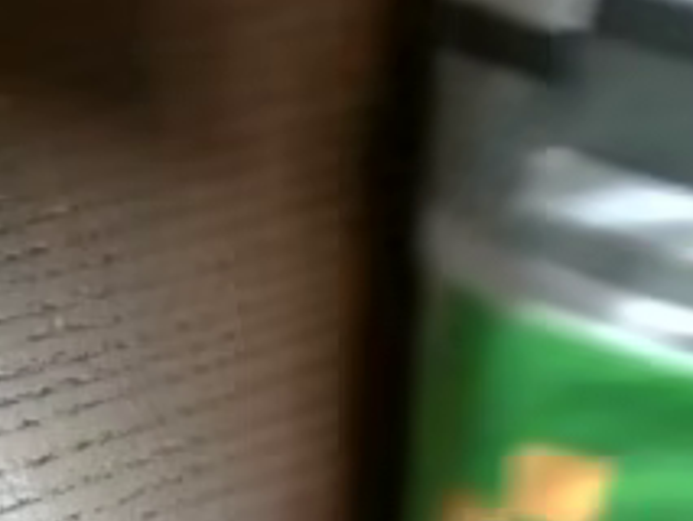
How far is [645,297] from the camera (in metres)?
0.13

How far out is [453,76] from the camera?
0.13m

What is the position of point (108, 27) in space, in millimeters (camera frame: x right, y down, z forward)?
(-28, -27, 121)

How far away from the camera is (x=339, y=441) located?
157 millimetres

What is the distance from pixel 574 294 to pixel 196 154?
0.155 ft

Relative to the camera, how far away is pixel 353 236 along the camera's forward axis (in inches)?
5.78

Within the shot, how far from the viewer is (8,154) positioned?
11.9cm

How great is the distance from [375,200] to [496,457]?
3.7 cm

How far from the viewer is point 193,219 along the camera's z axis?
134 mm

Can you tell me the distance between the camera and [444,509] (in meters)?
0.14

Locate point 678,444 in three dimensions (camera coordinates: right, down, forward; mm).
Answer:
(40, 23, 143)

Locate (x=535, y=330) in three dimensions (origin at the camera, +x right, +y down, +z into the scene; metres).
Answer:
(0.021, 0.008, 0.130)

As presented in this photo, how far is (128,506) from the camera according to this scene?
142mm

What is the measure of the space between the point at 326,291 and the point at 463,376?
23 millimetres

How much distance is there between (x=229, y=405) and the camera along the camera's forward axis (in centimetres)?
14.5

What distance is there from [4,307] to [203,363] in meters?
0.03

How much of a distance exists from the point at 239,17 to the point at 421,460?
0.06 m
